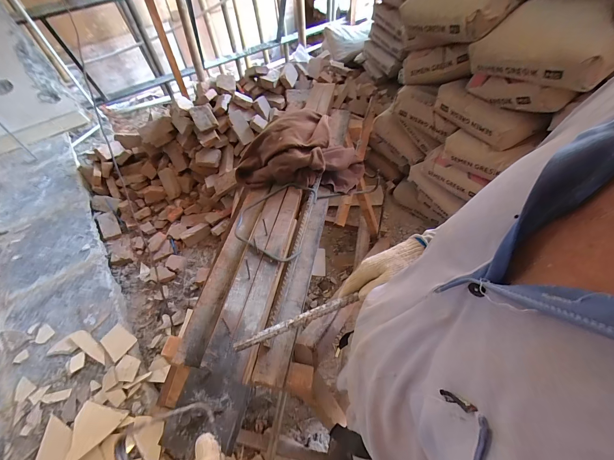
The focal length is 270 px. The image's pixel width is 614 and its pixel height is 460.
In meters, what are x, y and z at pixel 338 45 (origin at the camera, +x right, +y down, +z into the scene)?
(0.249, -1.482, 2.159)

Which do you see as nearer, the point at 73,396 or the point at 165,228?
the point at 73,396

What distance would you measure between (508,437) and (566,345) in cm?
5.8

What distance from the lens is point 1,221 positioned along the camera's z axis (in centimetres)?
153.9

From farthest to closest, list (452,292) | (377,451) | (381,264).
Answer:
1. (381,264)
2. (377,451)
3. (452,292)

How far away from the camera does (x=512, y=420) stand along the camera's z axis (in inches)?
5.66

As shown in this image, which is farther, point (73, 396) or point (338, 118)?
point (73, 396)

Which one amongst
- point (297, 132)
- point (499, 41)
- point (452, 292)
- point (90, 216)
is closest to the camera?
point (452, 292)

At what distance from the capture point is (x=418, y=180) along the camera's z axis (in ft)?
4.57

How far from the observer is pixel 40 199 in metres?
1.64

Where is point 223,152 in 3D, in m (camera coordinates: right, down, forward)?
(-0.480, -0.443, 1.531)

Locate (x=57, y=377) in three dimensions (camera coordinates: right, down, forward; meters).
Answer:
(-1.016, 0.603, 1.094)

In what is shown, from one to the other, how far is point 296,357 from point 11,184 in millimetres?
2189

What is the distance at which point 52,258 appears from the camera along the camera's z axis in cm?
138.8

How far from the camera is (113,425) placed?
1.00 m

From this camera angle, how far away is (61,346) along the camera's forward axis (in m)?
1.15

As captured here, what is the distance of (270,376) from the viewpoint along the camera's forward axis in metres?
0.45

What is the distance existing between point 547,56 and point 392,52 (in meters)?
1.51

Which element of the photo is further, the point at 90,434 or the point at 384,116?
the point at 384,116

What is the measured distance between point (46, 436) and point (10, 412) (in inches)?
7.30

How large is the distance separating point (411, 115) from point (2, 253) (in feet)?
7.24

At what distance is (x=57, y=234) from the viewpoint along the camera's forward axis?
147.7 centimetres

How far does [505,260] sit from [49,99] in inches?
100.21
